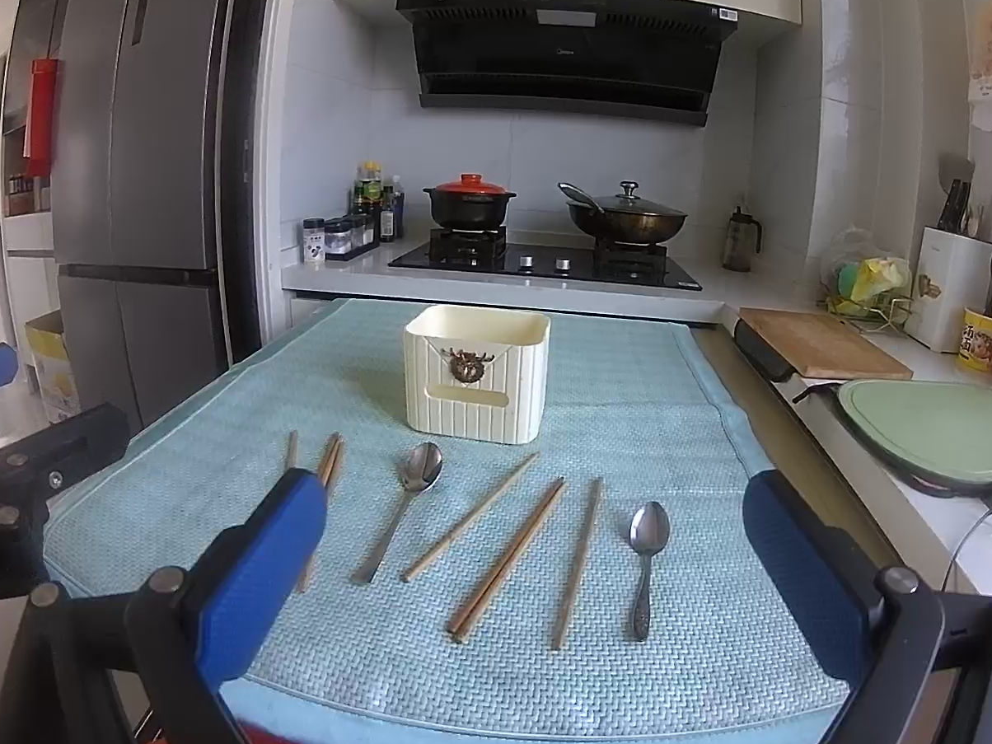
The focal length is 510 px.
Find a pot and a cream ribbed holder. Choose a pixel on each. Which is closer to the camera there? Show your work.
Pot: pixel (634, 222), depth ≈ 121.8 cm
Cream ribbed holder: pixel (474, 367), depth ≈ 56.1 cm
Depths: 56.1 < 121.8
Closer: cream ribbed holder
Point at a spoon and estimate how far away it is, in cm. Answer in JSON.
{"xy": [418, 470], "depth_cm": 49.8}
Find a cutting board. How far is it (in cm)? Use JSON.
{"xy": [817, 343], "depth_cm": 74.9}
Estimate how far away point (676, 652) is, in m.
0.30
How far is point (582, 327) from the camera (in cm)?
101.2
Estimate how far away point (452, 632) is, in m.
0.32
